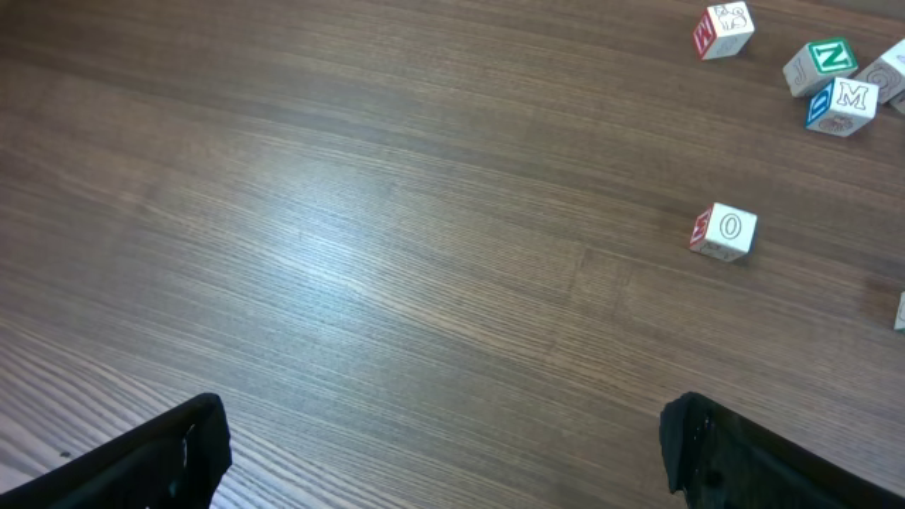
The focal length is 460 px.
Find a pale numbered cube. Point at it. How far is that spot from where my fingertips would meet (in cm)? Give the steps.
Where the fingertips would meet: at (447, 418), depth ≈ 9.5 cm
Pale numbered cube: at (843, 103), depth ≈ 34.2 cm
Ahead = object depth - fingertip depth = 34.2 - 9.5 = 24.7 cm
Right of the fingertips ≈ 29.5 cm
Down from the fingertips ≈ -14.8 cm
Total distance = √(ahead² + right² + down²) = √(24.7² + 29.5² + (-14.8)²) = 41.2 cm
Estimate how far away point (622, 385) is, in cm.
32.9
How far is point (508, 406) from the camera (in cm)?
33.1
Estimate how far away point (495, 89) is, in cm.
40.6
